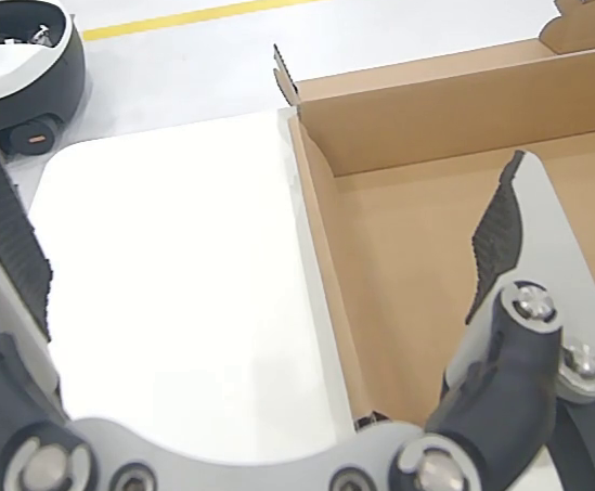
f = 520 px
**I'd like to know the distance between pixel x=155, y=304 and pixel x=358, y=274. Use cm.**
14.0 cm

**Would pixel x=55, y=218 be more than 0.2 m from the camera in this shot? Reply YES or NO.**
YES

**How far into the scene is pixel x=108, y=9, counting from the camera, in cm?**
199.6 cm

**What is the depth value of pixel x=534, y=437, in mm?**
77 mm

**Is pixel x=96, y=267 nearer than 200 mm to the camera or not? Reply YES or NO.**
NO

